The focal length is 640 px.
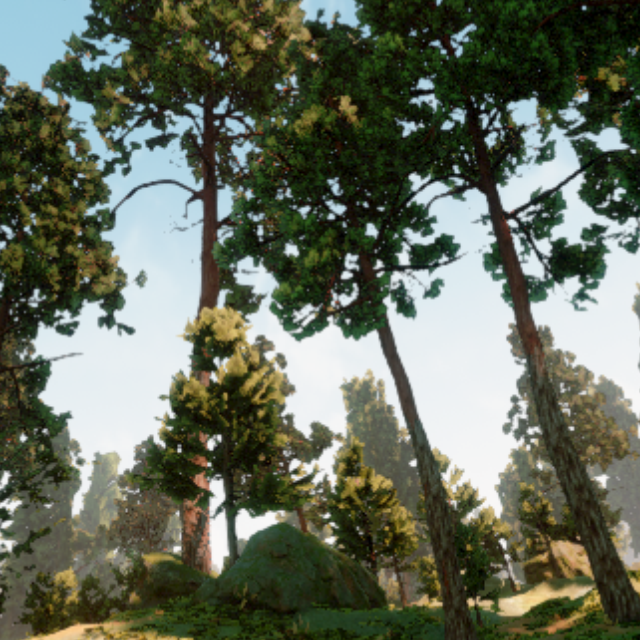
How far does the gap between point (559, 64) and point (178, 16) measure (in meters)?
25.0

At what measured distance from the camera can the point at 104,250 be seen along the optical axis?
3305 centimetres

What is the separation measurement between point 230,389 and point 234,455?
2.92m

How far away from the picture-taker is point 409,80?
20.4 metres

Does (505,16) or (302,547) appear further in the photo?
(302,547)

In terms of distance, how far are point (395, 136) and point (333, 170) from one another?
254 cm

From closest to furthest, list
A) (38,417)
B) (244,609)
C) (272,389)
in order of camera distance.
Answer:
(244,609), (272,389), (38,417)

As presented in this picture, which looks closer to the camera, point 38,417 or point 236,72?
point 38,417

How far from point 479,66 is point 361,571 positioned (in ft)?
63.9

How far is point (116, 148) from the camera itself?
38.6 metres

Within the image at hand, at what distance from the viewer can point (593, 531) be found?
55.1ft

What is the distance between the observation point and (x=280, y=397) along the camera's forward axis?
3069cm

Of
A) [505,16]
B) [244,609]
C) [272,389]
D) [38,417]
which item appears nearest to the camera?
[505,16]

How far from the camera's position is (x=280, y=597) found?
22.5 meters

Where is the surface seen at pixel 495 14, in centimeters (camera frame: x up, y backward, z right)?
(1030, -2061, 594)

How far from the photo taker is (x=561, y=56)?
18.8 m

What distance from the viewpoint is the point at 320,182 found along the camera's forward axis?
67.1ft

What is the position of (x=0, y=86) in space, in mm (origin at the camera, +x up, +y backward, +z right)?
(13300, -36554, -17881)

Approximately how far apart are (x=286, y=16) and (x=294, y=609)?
36.5m

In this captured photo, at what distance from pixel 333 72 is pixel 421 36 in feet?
12.9

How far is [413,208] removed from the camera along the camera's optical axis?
922 inches

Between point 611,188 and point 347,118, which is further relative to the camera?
point 611,188

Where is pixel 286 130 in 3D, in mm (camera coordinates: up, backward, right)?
(6089, -20125, -1018)
